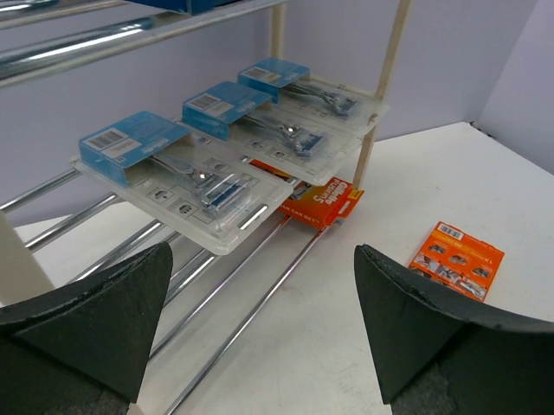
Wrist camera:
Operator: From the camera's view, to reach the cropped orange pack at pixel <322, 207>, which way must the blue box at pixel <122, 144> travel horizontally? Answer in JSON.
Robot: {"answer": "right"}
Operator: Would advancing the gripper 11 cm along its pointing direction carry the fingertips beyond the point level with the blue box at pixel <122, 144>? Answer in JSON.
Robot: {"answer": false}
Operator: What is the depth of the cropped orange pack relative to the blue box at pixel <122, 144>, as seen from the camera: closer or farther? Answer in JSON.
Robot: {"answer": "farther"}
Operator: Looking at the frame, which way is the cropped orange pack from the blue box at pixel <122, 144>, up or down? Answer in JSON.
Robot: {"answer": "down"}
